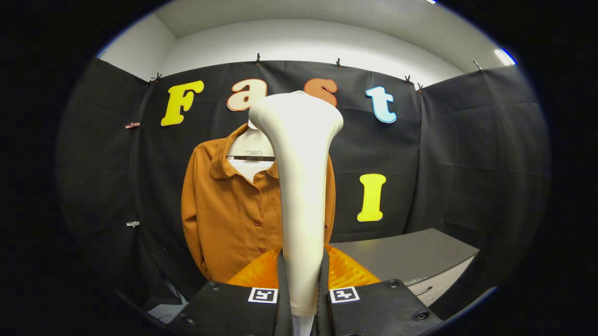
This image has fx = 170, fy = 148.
The distance between the lens and the smooth cream plastic garment steamer near (301, 186) is 11.0 centimetres.
The distance from the camera to the spot at pixel (205, 276) comes out to 40.0 centimetres.
Of the spot at pixel (230, 65) and the rust-orange button-up shirt near (232, 218), the camera is closer to the rust-orange button-up shirt near (232, 218).
In this photo, of the spot at pixel (295, 124) and the spot at pixel (170, 181), the more distant one is the spot at pixel (170, 181).
Relative to the camera, the spot at pixel (342, 271) sits at a depth of 8.6 centimetres.
distance from the spot at pixel (342, 271) to the smooth cream plastic garment steamer near (301, 186) is roughly 7.0 centimetres
